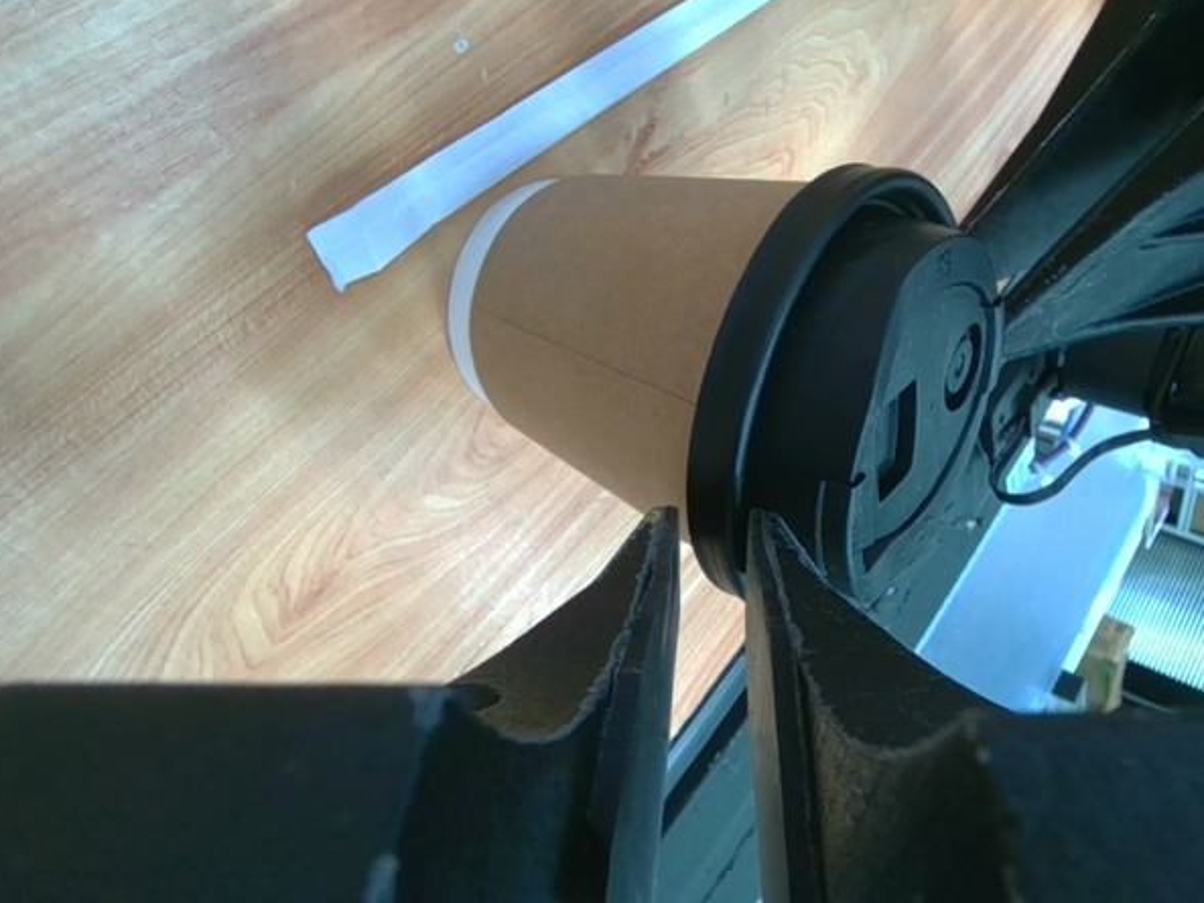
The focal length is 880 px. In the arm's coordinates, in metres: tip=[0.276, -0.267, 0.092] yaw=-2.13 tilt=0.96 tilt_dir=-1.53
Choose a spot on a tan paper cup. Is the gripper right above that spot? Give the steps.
Tan paper cup: at (606, 258)
Spot straight below the gripper: (632, 496)
Offset right in the image ~ 0.016 m (measured in the arm's xy plane; from this camera angle, the point appears left of the landing spot)
Offset up in the image ~ 0.038 m
Image right, in the arm's axes = (cos(yaw), sin(yaw)) = (cos(-2.13), sin(-2.13)) = (-0.531, -0.848)
Image up, in the arm's axes = (-sin(yaw), cos(yaw)) = (0.848, -0.531)
Move = offset right * image right + offset up * image up = 0.016 * (-0.531, -0.848) + 0.038 * (0.848, -0.531) = (0.024, -0.034) m
Goal = tip + move = (0.276, -0.267) + (0.024, -0.034) = (0.300, -0.301) m
Distance to move = sqrt(0.024**2 + (-0.034)**2) = 0.042 m
Lined up (within 0.02 m)? 0.042 >= 0.02, so no
